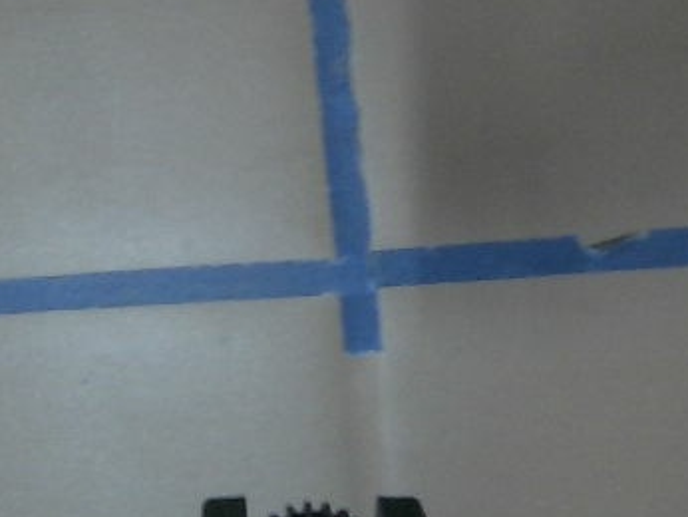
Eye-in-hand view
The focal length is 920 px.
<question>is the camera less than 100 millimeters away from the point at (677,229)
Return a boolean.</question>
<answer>false</answer>
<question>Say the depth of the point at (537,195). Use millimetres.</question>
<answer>232 millimeters</answer>
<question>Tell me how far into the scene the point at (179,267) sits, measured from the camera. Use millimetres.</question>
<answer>240 millimeters</answer>
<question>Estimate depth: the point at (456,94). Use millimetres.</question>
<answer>226 millimeters</answer>
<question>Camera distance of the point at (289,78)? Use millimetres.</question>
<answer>226 millimeters</answer>
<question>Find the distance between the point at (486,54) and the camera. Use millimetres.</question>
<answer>223 millimeters</answer>
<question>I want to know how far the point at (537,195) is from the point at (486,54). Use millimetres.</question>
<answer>37 millimeters</answer>
